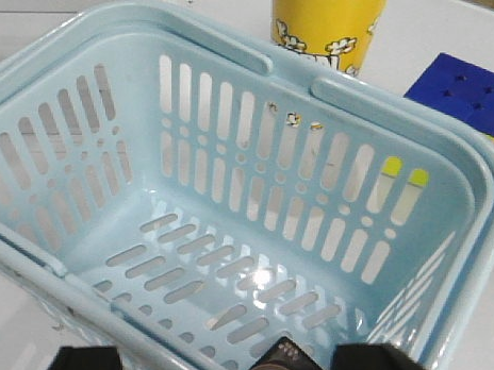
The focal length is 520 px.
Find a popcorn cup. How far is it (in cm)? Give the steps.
Position in the image: (330, 32)
Edges: (272, 37), (371, 37)
Span in the image = 371 - 272 = 99 px
True span ~ 9.3 cm
Depth = focal length * true span / span in the image = 520 * 9.3 / 99 = 48.8 cm
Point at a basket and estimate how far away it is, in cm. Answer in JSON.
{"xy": [200, 196], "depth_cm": 49.2}
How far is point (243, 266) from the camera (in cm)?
47.0
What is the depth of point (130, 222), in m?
0.494
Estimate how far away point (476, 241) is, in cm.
27.2
